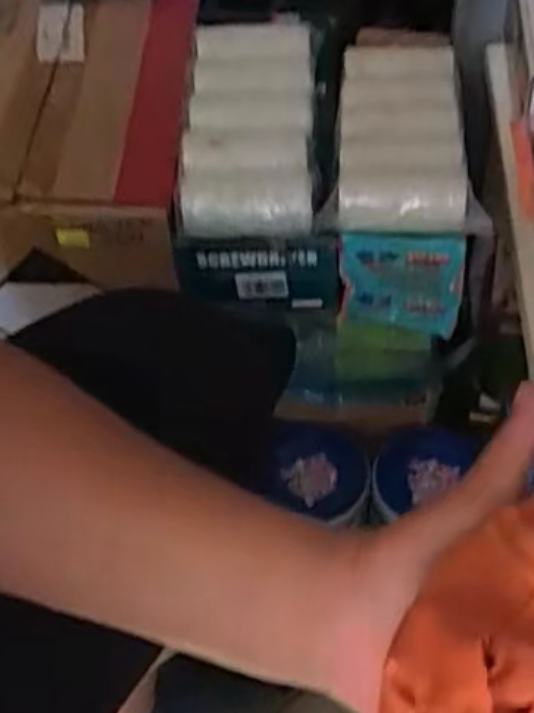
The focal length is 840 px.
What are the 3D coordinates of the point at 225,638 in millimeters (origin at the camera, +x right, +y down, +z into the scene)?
(-16, 109, 314)

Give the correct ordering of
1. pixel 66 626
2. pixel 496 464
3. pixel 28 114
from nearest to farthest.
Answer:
pixel 496 464 → pixel 66 626 → pixel 28 114

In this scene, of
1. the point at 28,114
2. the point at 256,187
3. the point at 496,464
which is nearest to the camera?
the point at 496,464

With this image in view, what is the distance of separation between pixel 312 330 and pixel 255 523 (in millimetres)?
401

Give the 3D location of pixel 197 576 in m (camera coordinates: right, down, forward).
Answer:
(-0.026, 0.084, 0.314)

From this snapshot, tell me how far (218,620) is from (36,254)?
0.413 m

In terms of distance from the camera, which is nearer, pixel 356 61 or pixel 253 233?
pixel 253 233

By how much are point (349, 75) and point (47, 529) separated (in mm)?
517

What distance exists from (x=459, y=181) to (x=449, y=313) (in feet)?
0.345

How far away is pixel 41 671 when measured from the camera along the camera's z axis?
0.460 m

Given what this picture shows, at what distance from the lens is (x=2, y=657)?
457 mm

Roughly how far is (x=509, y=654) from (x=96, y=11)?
2.297 ft

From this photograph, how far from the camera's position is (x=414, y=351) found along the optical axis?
725 millimetres

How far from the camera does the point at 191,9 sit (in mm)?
759

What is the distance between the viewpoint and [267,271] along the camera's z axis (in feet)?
2.126

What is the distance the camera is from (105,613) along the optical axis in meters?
0.339

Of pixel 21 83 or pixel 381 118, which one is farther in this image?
pixel 21 83

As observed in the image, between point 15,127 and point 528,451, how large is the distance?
51.3cm

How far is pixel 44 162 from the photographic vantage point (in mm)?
631

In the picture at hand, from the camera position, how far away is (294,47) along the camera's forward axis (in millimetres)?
698

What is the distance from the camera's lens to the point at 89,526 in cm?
32.3

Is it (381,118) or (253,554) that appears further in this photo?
(381,118)

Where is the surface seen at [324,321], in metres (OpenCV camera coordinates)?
(0.048, -0.026, 0.695)
